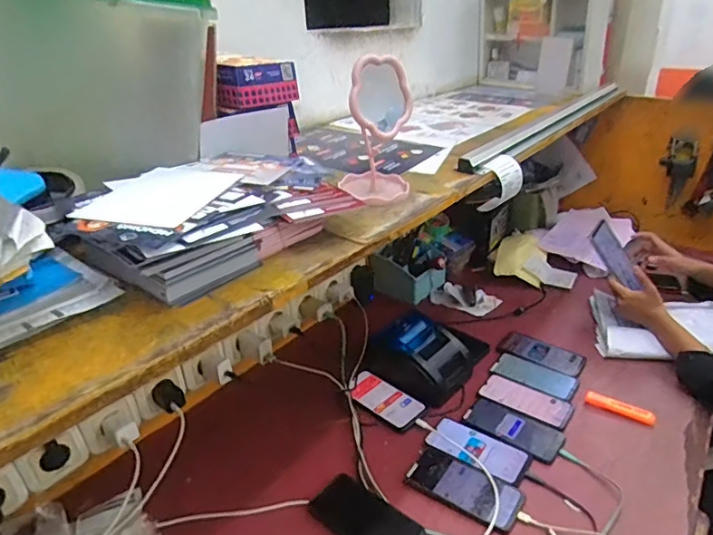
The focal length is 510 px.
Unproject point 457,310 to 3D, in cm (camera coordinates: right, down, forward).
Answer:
(25.5, 10.8, 126.1)

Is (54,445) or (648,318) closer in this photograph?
(54,445)

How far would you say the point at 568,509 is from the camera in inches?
28.79

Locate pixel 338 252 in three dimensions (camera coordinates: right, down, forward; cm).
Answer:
(-1.9, -1.7, 57.7)

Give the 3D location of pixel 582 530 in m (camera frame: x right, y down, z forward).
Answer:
(0.317, 0.367, 0.692)

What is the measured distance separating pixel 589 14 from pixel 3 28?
1.35 m

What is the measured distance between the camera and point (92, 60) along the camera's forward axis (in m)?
0.60

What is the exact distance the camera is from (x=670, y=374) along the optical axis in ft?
3.22

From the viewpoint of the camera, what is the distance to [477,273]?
4.544ft

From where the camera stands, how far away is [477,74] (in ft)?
5.39

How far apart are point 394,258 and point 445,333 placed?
339 mm

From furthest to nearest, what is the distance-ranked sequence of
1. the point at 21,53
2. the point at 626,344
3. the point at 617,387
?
the point at 626,344, the point at 617,387, the point at 21,53

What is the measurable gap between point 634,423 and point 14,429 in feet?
2.98

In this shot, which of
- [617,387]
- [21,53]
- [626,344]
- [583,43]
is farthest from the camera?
[583,43]

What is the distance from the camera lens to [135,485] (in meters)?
0.73

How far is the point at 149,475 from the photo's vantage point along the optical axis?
29.36 inches

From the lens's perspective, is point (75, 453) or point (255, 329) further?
point (255, 329)

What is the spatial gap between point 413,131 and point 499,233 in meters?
0.55

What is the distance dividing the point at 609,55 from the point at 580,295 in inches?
29.96

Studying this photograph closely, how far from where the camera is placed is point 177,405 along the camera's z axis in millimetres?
818

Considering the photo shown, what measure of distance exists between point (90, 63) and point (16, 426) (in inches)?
16.76

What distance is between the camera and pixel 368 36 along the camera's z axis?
1.17 meters
